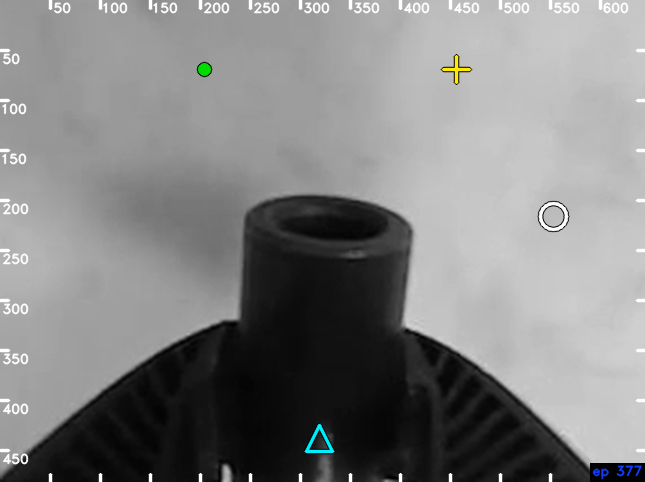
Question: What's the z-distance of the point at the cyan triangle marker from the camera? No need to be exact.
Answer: 12 cm.

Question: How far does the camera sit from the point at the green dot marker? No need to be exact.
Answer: 13 cm.

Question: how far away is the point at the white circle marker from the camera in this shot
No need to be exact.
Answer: 14 cm.

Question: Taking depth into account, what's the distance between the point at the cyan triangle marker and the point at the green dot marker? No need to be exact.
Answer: 5 cm.

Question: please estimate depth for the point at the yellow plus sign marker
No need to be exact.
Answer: 13 cm.

